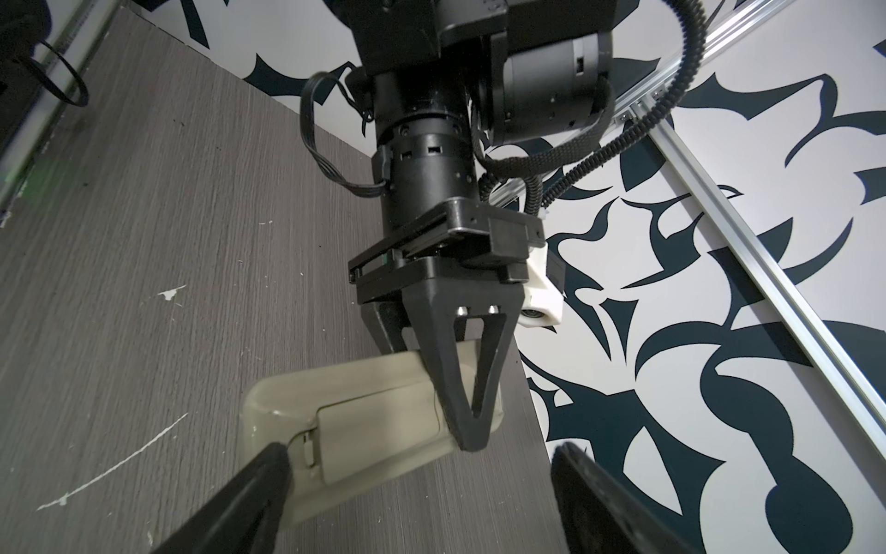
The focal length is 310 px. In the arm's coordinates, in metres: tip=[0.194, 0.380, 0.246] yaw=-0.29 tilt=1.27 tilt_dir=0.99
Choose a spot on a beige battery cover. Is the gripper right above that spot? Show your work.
Beige battery cover: at (355, 416)
Going straight down, the gripper lands at: (354, 475)
Offset right in the image ≈ -0.006 m
Offset up in the image ≈ 0.018 m
Image right, in the arm's axes = (cos(yaw), sin(yaw)) = (cos(-0.29), sin(-0.29)) = (0.958, -0.286)
Image up, in the arm's axes = (-sin(yaw), cos(yaw)) = (0.286, 0.958)
Move = offset right · image right + offset up · image up = -0.006 · (0.958, -0.286) + 0.018 · (0.286, 0.958) = (-0.001, 0.019) m
New position = tip + move = (0.194, 0.380) + (-0.001, 0.019) = (0.193, 0.399) m
Distance to move = √((-0.001)² + 0.019²) = 0.019 m
Lined up (within 0.02 m)? 0.019 < 0.02, so yes
